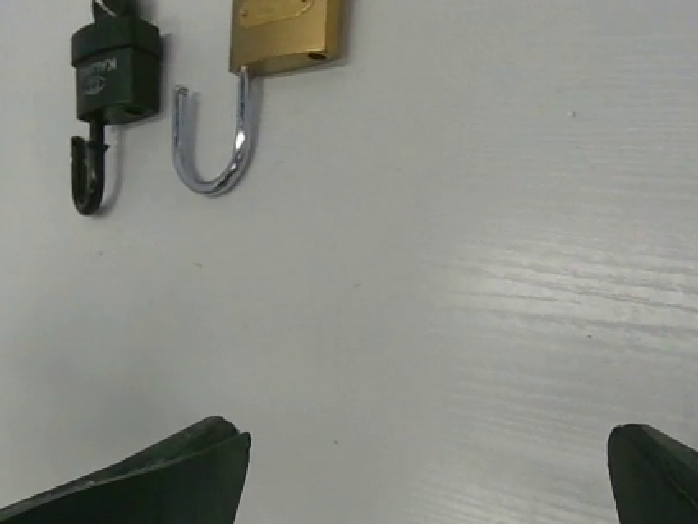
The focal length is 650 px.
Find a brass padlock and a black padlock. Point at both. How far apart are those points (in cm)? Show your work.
Brass padlock: at (284, 0), depth: about 29.4 cm
Black padlock: at (117, 51), depth: about 35.1 cm
Offset in the image plane: about 10.6 cm
Depth offset = 35.1 - 29.4 = 5.7 cm
Distance = sqrt(offset in the image plane^2 + depth offset^2) = sqrt(10.6^2 + 5.7^2) = 12.0 cm
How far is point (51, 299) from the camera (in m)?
0.415
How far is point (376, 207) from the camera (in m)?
0.287
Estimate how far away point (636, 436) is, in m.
0.132
